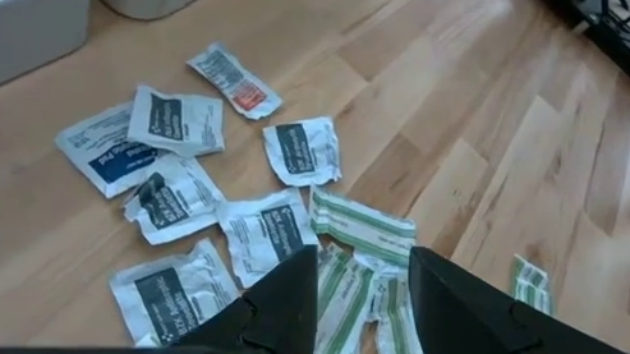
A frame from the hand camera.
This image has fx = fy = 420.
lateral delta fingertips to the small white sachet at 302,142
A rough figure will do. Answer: Just about 3cm to the left.
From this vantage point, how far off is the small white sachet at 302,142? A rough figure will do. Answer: Depth: 28cm.
